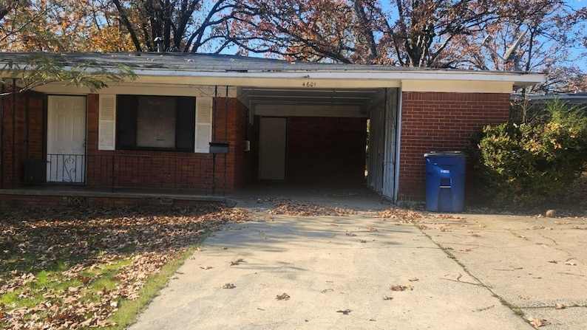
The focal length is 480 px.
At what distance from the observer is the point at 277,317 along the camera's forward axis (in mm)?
4051

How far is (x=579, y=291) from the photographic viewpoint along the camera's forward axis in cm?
471

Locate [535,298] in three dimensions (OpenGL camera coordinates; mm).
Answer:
(2213, -1227, -4513)

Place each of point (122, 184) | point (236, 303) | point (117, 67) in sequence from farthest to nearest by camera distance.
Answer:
point (122, 184)
point (117, 67)
point (236, 303)

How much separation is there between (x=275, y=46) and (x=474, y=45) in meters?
10.8

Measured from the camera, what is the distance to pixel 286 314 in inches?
162

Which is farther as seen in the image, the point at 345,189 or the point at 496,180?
the point at 345,189

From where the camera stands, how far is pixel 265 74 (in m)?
9.73

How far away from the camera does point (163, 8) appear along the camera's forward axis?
71.4ft

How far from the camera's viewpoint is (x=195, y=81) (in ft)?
33.9

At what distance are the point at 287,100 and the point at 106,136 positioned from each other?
5.81 metres

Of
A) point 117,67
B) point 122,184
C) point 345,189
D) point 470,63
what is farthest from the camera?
point 470,63

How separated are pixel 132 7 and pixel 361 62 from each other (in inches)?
430

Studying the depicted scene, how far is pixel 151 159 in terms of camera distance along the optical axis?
1144 cm

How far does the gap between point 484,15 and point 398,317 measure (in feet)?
60.4

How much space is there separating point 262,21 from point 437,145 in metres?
14.7

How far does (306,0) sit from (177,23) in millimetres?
6162

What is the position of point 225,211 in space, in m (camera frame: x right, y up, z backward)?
(-1.32, -0.89, -9.23)

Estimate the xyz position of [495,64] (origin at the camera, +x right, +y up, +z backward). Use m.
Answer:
(11.52, 5.73, -28.36)

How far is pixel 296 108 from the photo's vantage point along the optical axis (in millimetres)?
16414

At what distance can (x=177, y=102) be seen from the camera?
38.0 ft

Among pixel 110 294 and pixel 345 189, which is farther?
pixel 345 189

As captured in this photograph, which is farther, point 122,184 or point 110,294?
point 122,184
